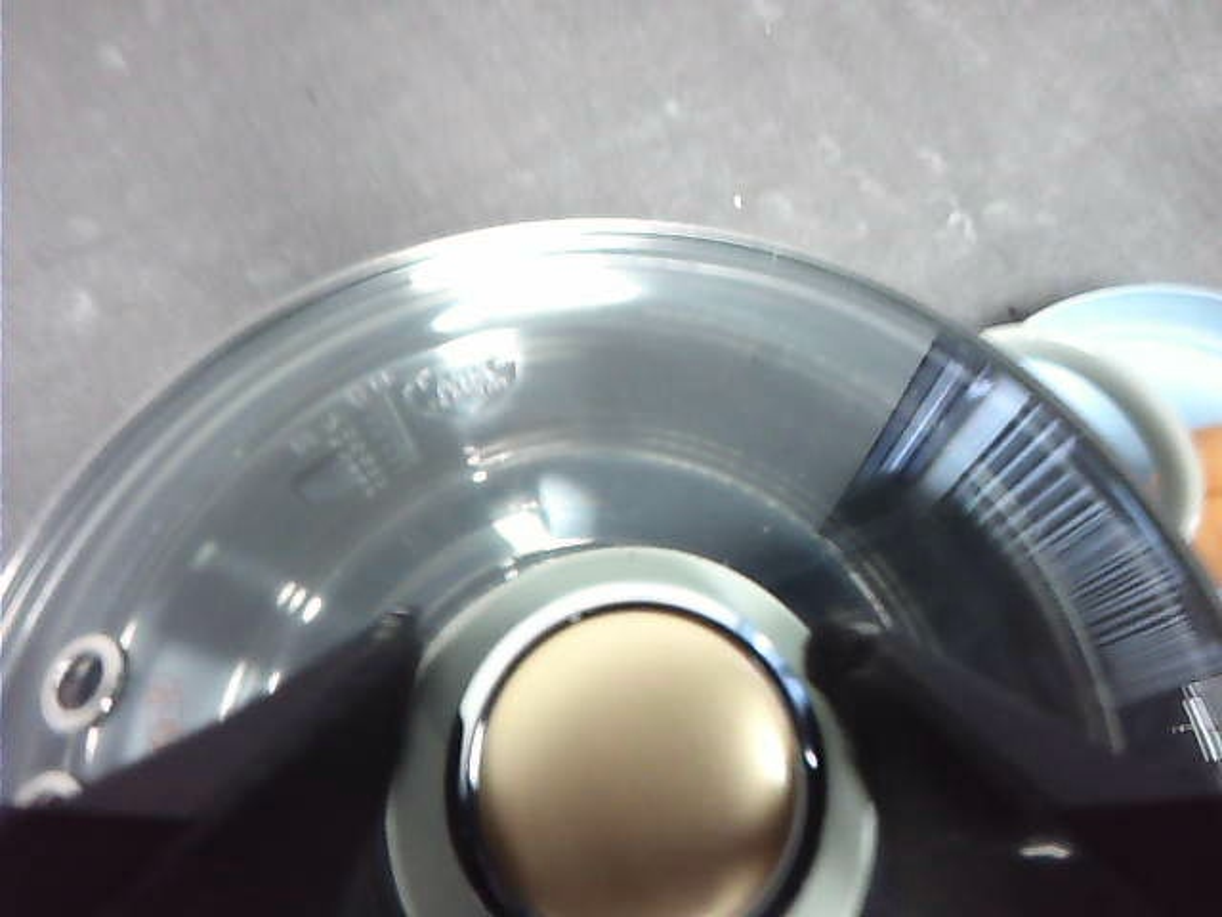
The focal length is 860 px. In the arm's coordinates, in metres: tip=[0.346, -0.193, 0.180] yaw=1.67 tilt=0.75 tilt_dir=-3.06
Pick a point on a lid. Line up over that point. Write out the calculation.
Lid: pixel (575, 440)
Going straight down, the gripper lands at: (625, 634)
Offset right in the image ≈ -0.012 m
Offset up in the image ≈ 0.065 m
Image right, in the arm's axes = (cos(yaw), sin(yaw)) = (cos(1.67), sin(1.67)) = (-0.099, 0.995)
Image up, in the arm's axes = (-sin(yaw), cos(yaw)) = (-0.995, -0.099)
Move = offset right × image right + offset up × image up = -0.012 × (-0.099, 0.995) + 0.065 × (-0.995, -0.099) = (-0.063, -0.018) m
Goal = tip + move = (0.346, -0.193) + (-0.063, -0.018) = (0.283, -0.211) m
Distance to move = √((-0.063)² + (-0.018)²) = 0.066 m
Lined up before moving (within 0.02 m)? 0.066 ≥ 0.02, so no
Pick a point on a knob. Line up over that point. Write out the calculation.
Knob: pixel (634, 767)
Going straight down, the gripper lands at: (625, 634)
Offset right in the image ≈ 0.001 m
Offset up in the image ≈ -0.020 m
Image right, in the arm's axes = (cos(yaw), sin(yaw)) = (cos(1.67), sin(1.67)) = (-0.099, 0.995)
Image up, in the arm's axes = (-sin(yaw), cos(yaw)) = (-0.995, -0.099)
Move = offset right × image right + offset up × image up = 0.001 × (-0.099, 0.995) + (-0.020) × (-0.995, -0.099) = (0.020, 0.003) m
Goal = tip + move = (0.346, -0.193) + (0.020, 0.003) = (0.366, -0.190) m
Distance to move = √(0.020² + 0.003²) = 0.02022 m
Lined up before moving (within 0.02 m)? 0.02022 ≥ 0.02, so no
